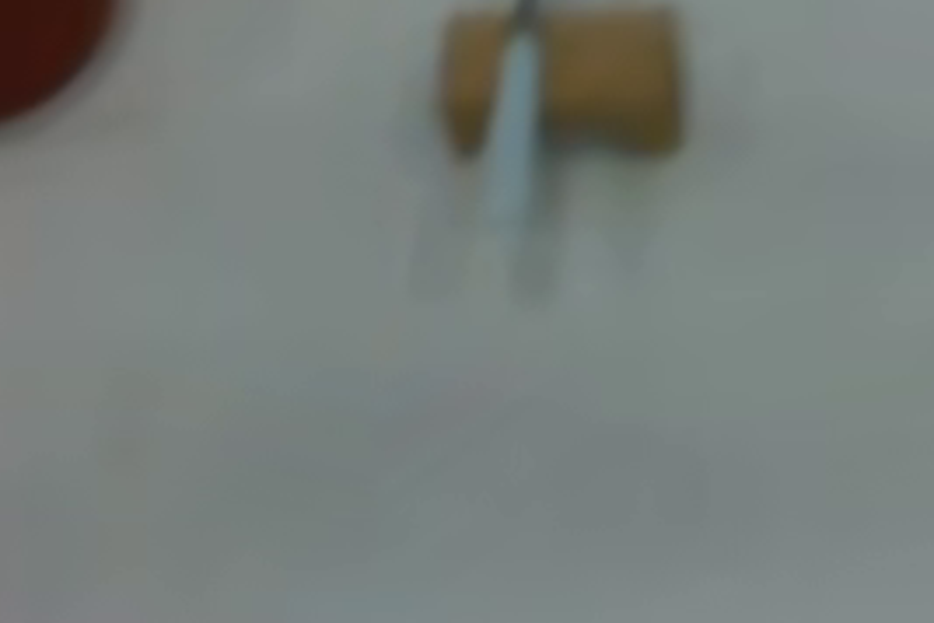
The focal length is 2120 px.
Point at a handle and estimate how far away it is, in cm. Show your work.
Location: (512, 145)
Endpoints: (503, 225), (523, 30)
Span in the image = √((523 - 503)² + (225 - 30)²) = 196 px
Physical span ≈ 5.0 cm
Distance = focal length × physical span / span in the image = 2120 × 5.0 / 196 = 54.1 cm
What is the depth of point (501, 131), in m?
0.526
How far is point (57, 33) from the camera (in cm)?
56.9
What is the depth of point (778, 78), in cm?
55.4
